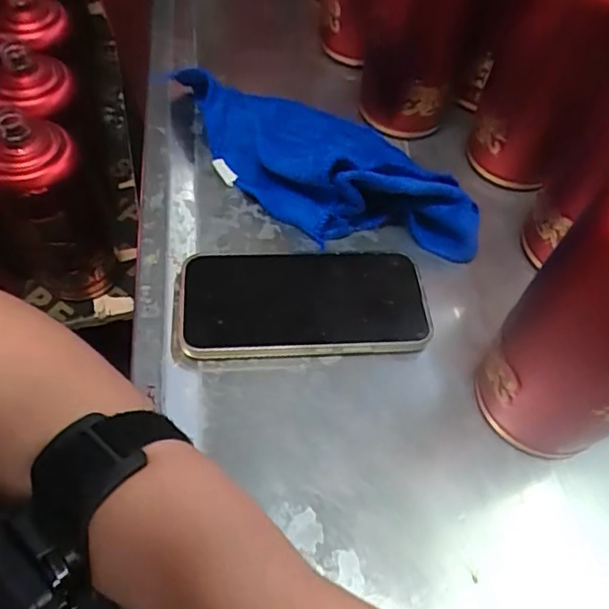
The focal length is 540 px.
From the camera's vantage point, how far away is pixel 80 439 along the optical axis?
209mm

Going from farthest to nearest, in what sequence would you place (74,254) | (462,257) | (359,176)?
(74,254) > (462,257) > (359,176)

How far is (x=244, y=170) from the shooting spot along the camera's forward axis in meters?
0.41

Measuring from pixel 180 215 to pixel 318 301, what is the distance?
4.71 inches

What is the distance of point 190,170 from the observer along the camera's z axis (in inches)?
15.97

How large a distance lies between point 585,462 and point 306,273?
260mm

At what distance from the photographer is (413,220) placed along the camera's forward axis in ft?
1.29

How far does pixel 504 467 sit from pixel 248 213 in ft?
0.79

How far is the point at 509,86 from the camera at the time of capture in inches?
15.22

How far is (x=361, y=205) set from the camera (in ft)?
1.25

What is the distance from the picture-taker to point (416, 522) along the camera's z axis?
294mm

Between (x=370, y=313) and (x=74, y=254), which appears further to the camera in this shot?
(x=74, y=254)

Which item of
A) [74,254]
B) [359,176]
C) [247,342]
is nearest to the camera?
[247,342]

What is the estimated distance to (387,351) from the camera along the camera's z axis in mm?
340

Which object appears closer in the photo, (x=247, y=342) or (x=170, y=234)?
(x=247, y=342)

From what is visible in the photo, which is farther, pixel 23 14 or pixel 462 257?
pixel 23 14

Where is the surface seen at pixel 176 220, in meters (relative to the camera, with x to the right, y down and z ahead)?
(-0.089, -0.058, 0.379)

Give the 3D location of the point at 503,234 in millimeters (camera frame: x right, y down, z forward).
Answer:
(149, -52, 408)

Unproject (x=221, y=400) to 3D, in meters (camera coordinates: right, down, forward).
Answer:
(-0.048, 0.056, 0.316)

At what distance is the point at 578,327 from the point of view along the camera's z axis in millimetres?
257

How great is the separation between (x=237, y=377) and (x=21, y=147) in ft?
0.79

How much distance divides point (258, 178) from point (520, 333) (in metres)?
0.22
